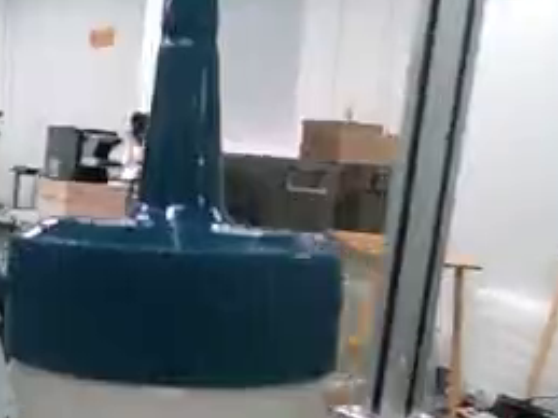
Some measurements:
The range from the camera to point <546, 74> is 355 cm.
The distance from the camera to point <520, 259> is 356 cm.
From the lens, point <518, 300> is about 352 cm away.
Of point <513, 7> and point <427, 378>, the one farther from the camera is point <513, 7>.
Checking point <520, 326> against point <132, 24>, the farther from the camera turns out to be point <132, 24>.
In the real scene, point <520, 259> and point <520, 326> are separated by 29 cm, point to point.
